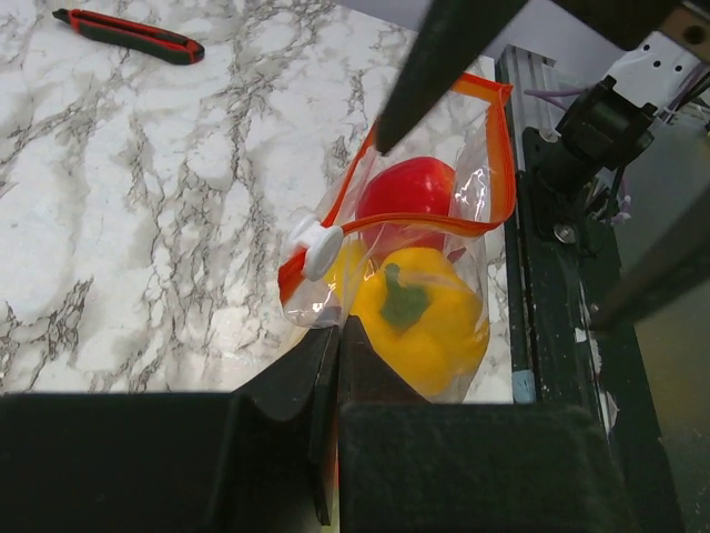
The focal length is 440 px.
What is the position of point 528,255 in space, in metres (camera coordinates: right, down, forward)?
(0.193, -0.018, 0.490)

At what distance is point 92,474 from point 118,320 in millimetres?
351

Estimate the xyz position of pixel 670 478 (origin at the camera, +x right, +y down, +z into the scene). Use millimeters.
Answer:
(281, 185, 387)

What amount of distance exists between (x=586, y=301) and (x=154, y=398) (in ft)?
1.69

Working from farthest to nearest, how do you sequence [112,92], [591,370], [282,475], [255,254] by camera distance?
[112,92], [591,370], [255,254], [282,475]

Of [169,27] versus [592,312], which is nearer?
[592,312]

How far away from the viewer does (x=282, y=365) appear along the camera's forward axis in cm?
9.6

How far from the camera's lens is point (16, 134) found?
1.320 ft

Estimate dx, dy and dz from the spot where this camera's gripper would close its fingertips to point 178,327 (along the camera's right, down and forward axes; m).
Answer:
(-0.138, 0.026, 0.199)

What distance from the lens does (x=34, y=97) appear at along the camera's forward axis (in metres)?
0.43

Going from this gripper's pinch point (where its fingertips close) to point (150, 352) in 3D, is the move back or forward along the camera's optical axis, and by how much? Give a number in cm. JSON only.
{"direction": "forward", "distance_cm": 18.3}

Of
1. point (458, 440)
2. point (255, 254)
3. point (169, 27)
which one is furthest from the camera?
point (169, 27)

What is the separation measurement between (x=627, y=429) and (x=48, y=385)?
1.591ft

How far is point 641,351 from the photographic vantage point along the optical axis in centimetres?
45.6

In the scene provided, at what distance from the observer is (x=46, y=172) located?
389mm

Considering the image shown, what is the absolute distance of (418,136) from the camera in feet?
1.81

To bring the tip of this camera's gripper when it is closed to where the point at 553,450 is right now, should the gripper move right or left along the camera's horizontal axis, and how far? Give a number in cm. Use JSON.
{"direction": "right", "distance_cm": 2.1}

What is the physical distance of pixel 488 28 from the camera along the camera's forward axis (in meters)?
0.12

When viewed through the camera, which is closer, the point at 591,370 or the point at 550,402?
the point at 550,402

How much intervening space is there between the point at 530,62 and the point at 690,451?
612 mm

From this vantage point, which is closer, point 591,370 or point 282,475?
point 282,475

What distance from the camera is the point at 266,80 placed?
1.749ft

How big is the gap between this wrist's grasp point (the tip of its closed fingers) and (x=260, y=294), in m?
0.24

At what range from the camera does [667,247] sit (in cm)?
11.4

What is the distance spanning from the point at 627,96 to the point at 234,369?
0.45m

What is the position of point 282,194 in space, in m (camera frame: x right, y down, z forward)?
(-0.078, -0.079, 0.446)

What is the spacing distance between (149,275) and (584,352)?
1.378ft
